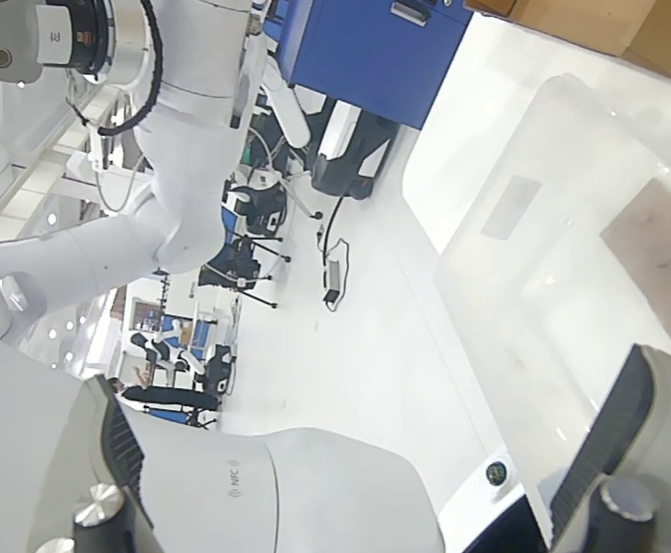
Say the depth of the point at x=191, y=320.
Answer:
About 3812 mm
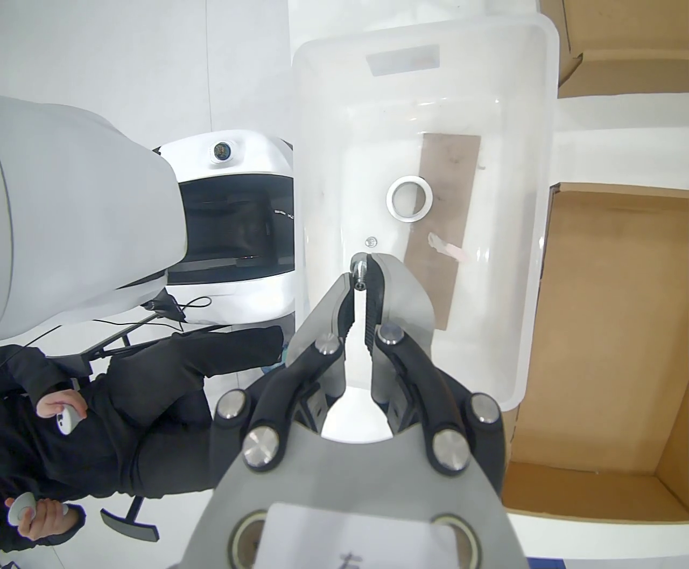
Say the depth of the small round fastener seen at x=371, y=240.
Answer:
About 306 mm
